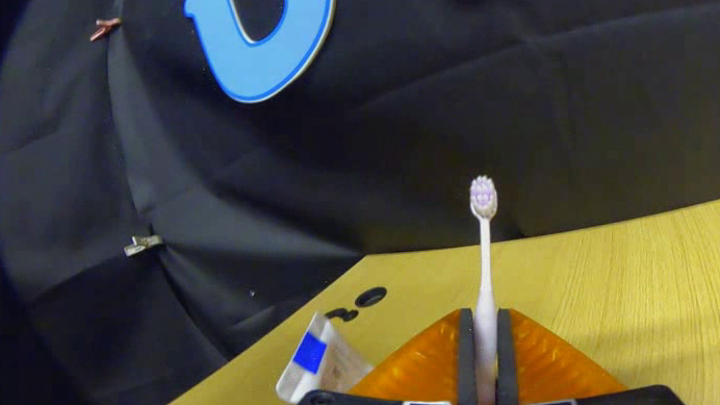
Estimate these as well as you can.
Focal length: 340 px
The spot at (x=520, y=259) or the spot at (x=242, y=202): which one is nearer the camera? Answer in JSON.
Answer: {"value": "spot at (x=520, y=259)"}
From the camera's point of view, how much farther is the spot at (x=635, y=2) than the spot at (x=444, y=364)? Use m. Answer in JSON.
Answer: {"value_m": 0.058}
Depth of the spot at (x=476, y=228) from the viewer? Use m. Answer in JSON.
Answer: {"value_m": 0.422}
